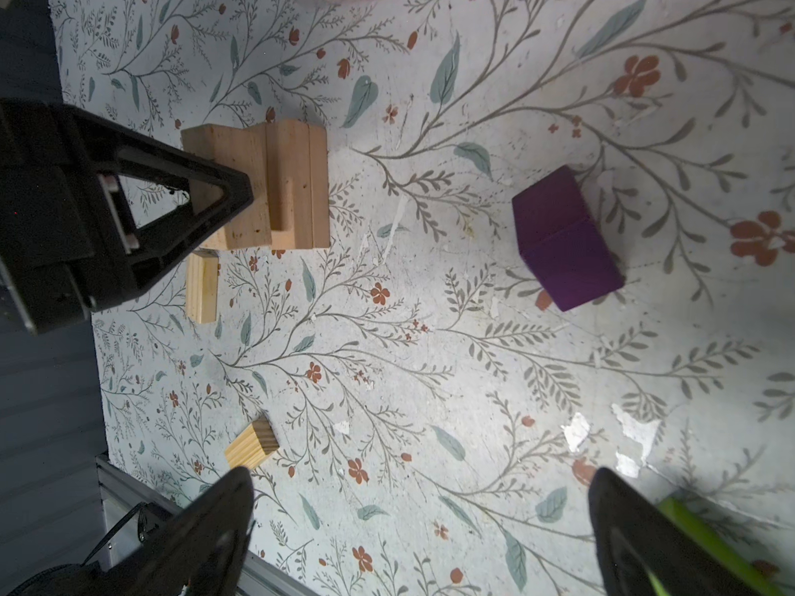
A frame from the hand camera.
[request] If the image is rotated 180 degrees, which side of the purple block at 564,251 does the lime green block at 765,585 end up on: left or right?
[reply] Left.
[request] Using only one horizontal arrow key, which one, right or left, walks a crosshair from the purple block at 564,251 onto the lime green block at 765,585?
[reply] Right.
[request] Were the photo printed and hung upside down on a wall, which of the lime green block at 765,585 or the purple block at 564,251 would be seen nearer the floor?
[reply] The purple block.
